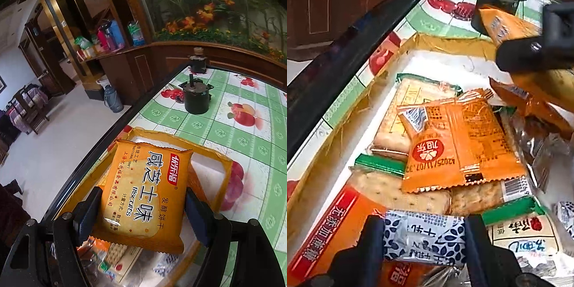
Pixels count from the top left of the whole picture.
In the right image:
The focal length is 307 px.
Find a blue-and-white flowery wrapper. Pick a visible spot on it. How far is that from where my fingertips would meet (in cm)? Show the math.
Where the fingertips would meet: at (423, 222), depth ≈ 13.1 cm
Blue-and-white flowery wrapper: at (424, 239), depth ≈ 11.6 cm
Ahead = object depth − fingertip depth = 11.6 − 13.1 = -1.5 cm
Right of the fingertips ≈ 0.1 cm
Down from the fingertips ≈ 0.3 cm
Straight-line distance = √(ahead² + right² + down²) = √((-1.5)² + 0.1² + 0.3²) = 1.5 cm
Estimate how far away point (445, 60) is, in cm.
31.7
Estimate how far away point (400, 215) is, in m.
0.122
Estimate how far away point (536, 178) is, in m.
0.220
